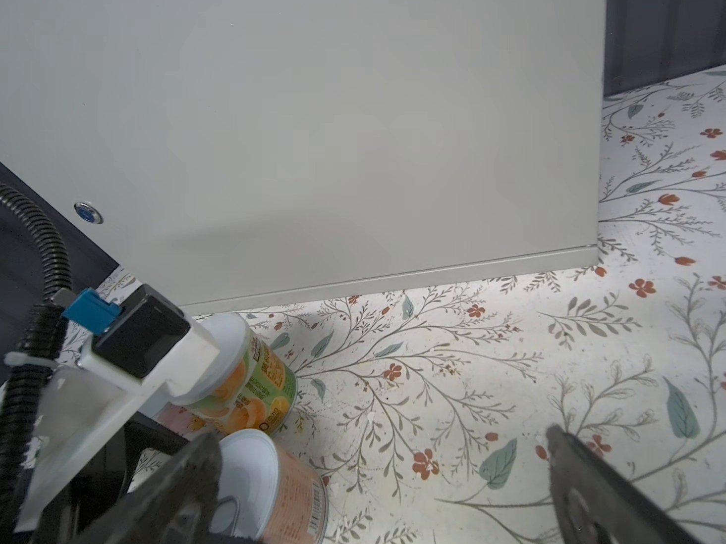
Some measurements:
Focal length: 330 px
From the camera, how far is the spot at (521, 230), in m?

Estimated at 0.270m.

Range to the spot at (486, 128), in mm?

Depth: 219mm.

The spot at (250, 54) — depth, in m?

Its depth is about 0.223m.

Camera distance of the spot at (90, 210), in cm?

38.0cm, roughly.

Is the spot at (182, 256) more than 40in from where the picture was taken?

No

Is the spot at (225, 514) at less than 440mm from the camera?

Yes

